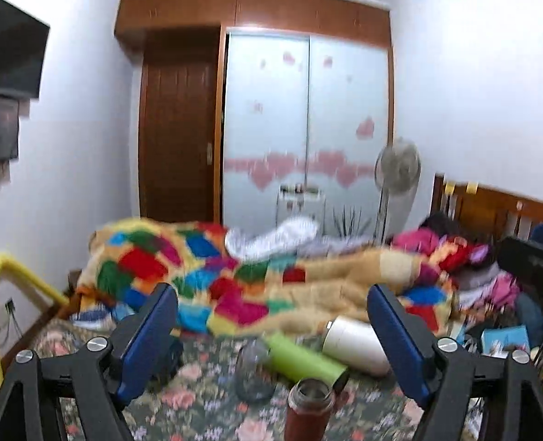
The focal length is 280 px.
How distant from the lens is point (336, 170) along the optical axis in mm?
2431

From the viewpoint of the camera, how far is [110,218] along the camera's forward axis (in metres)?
2.341

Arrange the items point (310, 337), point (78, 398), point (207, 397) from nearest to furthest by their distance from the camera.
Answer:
point (78, 398), point (207, 397), point (310, 337)

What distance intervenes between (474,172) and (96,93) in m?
2.814

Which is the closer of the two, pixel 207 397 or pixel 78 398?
pixel 78 398

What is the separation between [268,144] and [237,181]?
16.30 inches

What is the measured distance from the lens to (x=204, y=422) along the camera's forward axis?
1.196ft

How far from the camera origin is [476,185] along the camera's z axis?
4.294ft

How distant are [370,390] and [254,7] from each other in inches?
105.68

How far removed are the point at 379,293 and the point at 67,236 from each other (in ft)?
6.834

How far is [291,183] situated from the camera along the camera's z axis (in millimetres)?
2429

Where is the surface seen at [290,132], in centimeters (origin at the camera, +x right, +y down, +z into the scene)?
(15.9, -74.3, 233.0)

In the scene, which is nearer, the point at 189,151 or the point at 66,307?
the point at 66,307

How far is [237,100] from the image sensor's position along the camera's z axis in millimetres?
2226

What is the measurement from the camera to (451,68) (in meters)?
1.428

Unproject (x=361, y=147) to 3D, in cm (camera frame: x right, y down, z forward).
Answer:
(80.6, -65.1, 240.1)

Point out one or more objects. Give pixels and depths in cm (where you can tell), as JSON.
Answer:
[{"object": "white cup", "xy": [358, 346], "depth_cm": 46.3}, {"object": "clear glass cup", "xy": [254, 370]}, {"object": "green cup", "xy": [303, 356], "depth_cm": 45.7}, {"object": "fan", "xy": [396, 168], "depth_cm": 191.6}, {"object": "wooden headboard", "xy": [525, 209]}, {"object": "red cup", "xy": [309, 414], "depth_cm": 29.3}]

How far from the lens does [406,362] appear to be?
76mm
